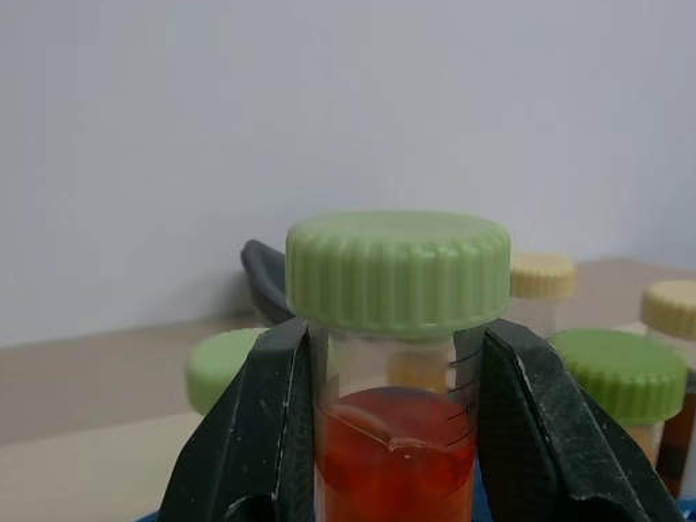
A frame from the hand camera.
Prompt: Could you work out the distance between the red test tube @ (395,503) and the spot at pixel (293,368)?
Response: 28 mm

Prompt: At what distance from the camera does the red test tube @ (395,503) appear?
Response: 84 mm

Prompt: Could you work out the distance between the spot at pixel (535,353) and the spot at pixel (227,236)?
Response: 480 mm

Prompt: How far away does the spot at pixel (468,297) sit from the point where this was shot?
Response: 72 mm

